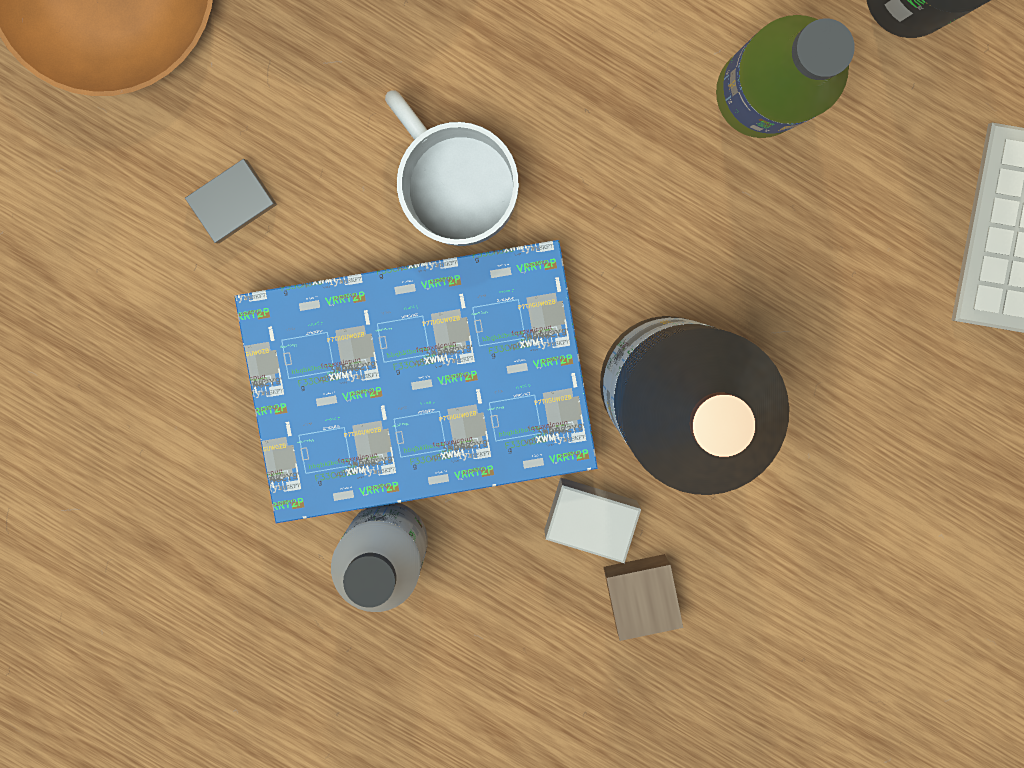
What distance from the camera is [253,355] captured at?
1087mm

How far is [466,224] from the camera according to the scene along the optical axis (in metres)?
1.140

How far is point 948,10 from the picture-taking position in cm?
101.7

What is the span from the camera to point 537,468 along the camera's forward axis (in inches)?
43.01

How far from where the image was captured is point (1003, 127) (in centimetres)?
112.6

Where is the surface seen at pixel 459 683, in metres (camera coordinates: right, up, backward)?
(-0.035, -0.200, -1.164)

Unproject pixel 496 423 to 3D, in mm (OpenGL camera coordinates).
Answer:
(-10, -25, -1090)

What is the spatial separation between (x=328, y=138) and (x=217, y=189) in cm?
8.0

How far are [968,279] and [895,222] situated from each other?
6.0 centimetres

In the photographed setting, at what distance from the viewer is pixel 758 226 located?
114.4 centimetres

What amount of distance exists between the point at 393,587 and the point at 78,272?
1.047ft

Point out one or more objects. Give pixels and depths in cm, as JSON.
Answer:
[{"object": "mug", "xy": [454, 179], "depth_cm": 113.8}]

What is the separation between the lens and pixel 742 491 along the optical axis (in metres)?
1.156

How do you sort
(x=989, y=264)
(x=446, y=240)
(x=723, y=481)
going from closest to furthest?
(x=723, y=481) < (x=446, y=240) < (x=989, y=264)

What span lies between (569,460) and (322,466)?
155mm

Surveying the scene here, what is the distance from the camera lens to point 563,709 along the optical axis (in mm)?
1166

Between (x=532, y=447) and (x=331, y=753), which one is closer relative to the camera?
(x=532, y=447)
